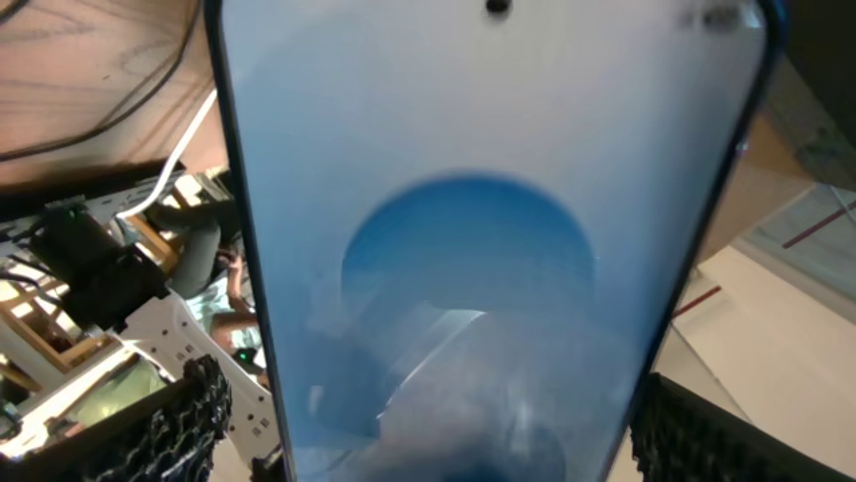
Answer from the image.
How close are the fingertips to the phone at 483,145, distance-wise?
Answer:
2.3 inches.
